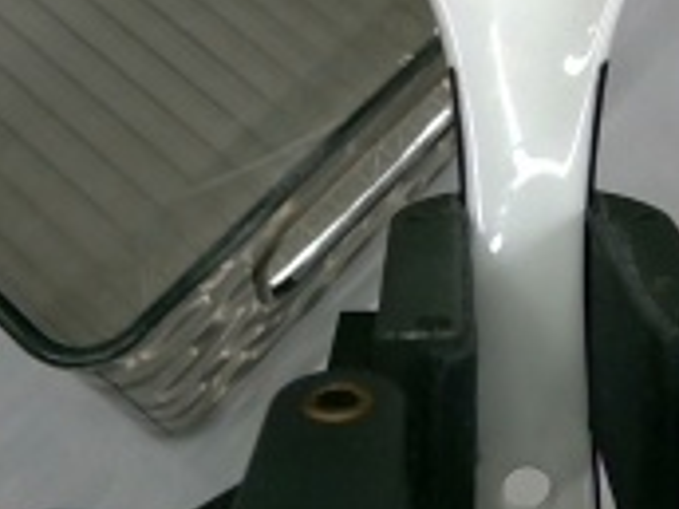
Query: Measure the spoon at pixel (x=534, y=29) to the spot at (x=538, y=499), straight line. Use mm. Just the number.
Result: 49
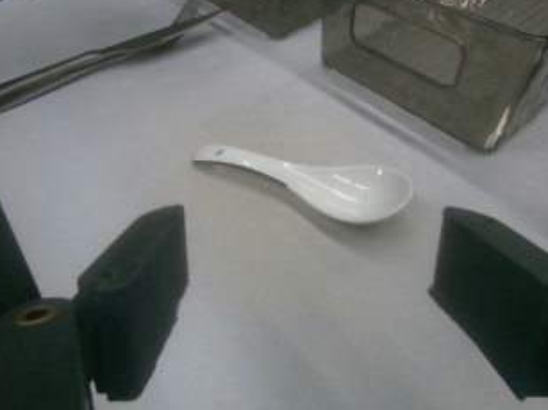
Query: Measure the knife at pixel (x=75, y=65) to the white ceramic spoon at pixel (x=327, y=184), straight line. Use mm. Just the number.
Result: 237
